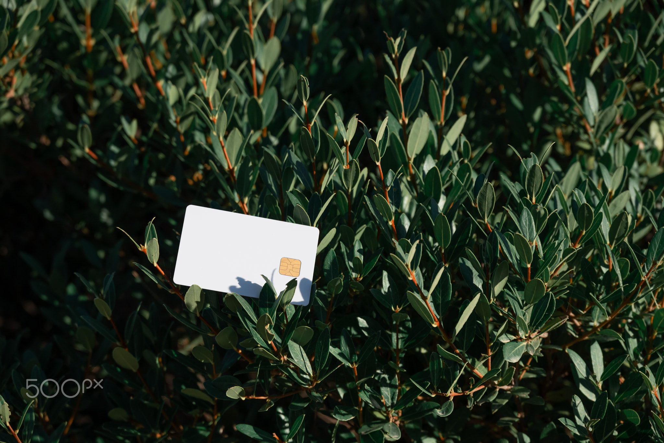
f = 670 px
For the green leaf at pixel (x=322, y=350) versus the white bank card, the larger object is the white bank card.
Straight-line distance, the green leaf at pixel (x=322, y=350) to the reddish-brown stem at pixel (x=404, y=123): 17.0 cm.
